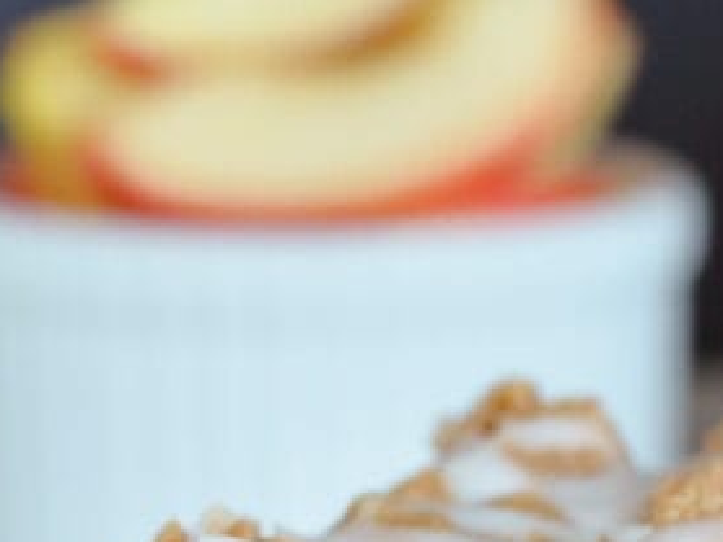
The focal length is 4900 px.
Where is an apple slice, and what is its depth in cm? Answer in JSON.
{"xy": [390, 105], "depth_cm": 51.8}
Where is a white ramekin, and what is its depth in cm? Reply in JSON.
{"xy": [260, 356], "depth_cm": 52.7}
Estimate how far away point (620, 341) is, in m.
0.543
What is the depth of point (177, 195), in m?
0.520
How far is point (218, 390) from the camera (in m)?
0.528
